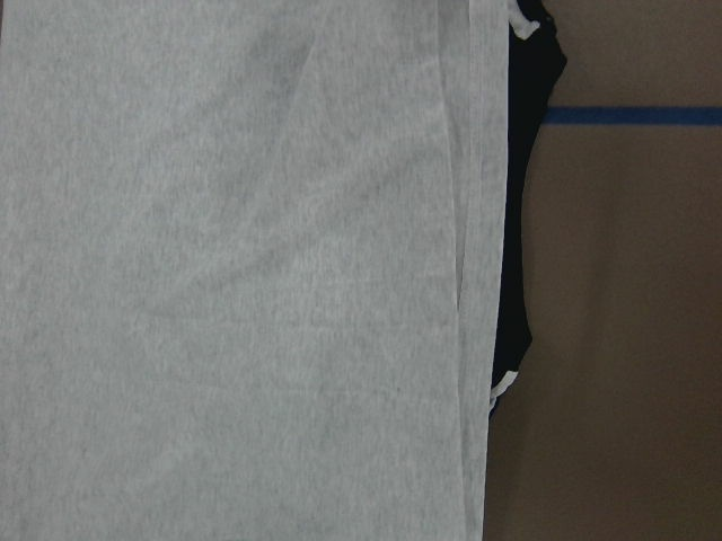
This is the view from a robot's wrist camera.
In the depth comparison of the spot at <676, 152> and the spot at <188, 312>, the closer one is the spot at <676, 152>.
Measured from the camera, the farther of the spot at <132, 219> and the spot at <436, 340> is the spot at <132, 219>.
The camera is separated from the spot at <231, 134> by 33.2 cm.
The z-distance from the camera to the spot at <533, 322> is 29.7 cm.
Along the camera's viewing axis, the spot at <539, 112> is 28.9 cm out.
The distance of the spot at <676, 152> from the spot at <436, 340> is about 16.4 cm.
